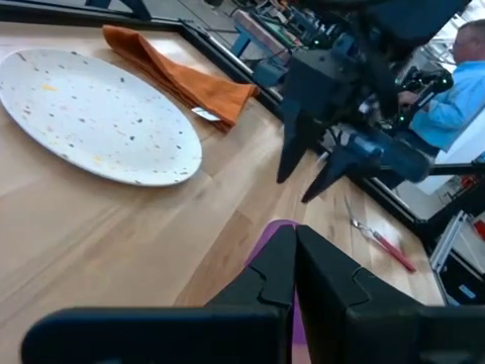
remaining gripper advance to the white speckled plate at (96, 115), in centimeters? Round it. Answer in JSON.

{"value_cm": 23}

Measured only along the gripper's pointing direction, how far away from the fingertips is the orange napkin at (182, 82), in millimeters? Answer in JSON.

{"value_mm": 411}

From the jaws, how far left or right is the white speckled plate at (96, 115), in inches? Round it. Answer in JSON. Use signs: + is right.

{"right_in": -7}

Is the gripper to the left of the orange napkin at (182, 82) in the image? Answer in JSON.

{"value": false}

